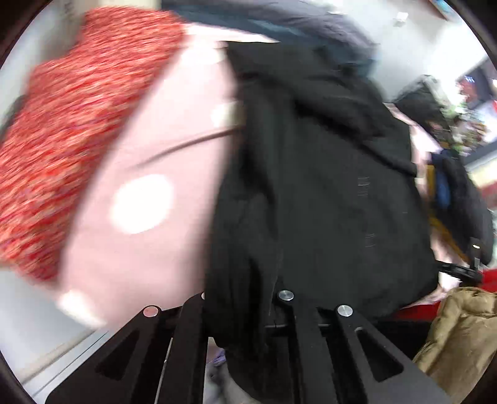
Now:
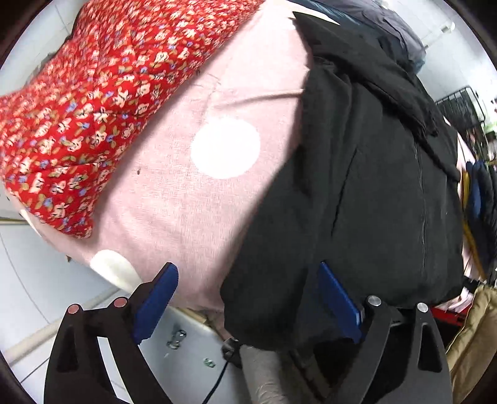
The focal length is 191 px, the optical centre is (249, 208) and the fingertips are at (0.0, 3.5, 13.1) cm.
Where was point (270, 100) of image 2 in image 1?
[188, 147]
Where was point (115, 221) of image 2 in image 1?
[74, 268]
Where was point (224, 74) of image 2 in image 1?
[140, 132]
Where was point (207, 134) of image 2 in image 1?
[124, 194]
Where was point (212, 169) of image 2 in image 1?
[131, 224]
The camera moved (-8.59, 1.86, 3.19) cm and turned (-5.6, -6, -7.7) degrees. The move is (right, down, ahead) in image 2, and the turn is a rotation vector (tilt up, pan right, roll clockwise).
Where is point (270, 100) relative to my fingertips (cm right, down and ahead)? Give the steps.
Same point in image 1: (188, 147)
Lens distortion: too large to triangulate
Depth ≈ 19.9 cm
Right of the camera ≈ 2.5 cm
Down from the camera ≈ -12.7 cm
From the fingertips = (right, down, depth) − fingertips = (2.5, -12.7, 19.9) − (0.0, 3.5, 13.1) = (2.5, -16.2, 6.8) cm
If I closed now, would that point be between the fingertips? no
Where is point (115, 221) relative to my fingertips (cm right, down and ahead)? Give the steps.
Same point in image 1: (74, 268)
Lens distortion: too large to triangulate
Depth ≈ 15.6 cm
Right of the camera ≈ -13.3 cm
Down from the camera ≈ 1.3 cm
From the fingertips = (right, down, depth) − fingertips = (-13.3, 1.3, 15.6) − (0.0, 3.5, 13.1) = (-13.3, -2.2, 2.5) cm
If I closed now, would that point be between the fingertips? no
